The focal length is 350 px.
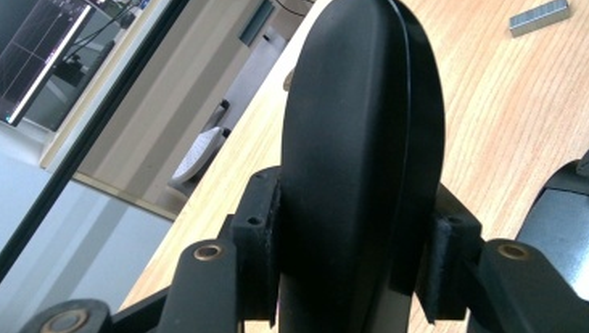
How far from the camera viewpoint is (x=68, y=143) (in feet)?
3.846

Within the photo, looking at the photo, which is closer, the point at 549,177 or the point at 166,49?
the point at 549,177

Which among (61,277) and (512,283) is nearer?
(512,283)

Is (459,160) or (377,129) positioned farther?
(459,160)

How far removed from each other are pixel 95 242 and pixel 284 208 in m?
1.478

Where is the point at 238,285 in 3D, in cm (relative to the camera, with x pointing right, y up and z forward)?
(-1.1, -2.3, 6.7)

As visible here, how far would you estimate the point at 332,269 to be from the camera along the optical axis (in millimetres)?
76

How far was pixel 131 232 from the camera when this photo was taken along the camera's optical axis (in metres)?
1.394

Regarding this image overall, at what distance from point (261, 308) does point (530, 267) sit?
56 mm

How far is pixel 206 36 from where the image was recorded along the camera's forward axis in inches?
56.74

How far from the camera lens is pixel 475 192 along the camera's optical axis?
0.750 ft

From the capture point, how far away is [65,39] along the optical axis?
5.204 feet

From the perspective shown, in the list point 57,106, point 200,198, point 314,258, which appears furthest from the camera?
point 57,106

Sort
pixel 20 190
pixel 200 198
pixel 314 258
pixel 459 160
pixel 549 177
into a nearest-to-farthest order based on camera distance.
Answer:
1. pixel 314 258
2. pixel 549 177
3. pixel 459 160
4. pixel 200 198
5. pixel 20 190

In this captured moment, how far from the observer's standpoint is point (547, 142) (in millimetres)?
211

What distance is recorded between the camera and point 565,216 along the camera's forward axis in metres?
0.174

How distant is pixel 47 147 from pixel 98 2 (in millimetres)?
753

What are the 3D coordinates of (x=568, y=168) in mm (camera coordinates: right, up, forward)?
(150, -1, 186)

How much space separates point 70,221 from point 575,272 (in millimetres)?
1466

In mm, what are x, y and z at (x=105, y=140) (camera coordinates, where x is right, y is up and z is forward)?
(-714, 97, 1334)

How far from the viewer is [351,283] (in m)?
0.073

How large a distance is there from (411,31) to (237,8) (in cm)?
153.2

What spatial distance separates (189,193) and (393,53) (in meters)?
2.064
